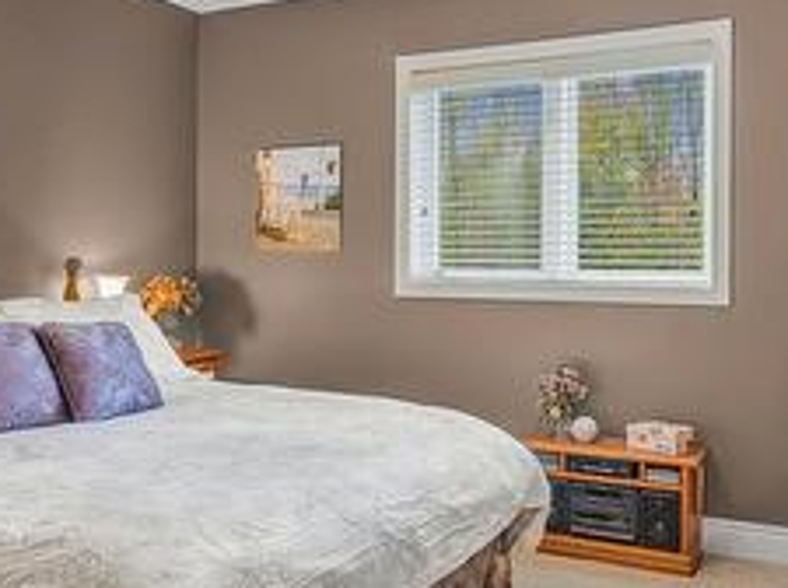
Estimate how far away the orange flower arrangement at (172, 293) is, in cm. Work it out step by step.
Edge pixels: (137, 296), (200, 296)
Real span ≈ 31.3 cm
Span in pixels = 200 - 137 = 63 px
Focal length ≈ 870 px
Depth = focal length · real span / span in pixels = 870 · 31.3 / 63 = 432.2 cm
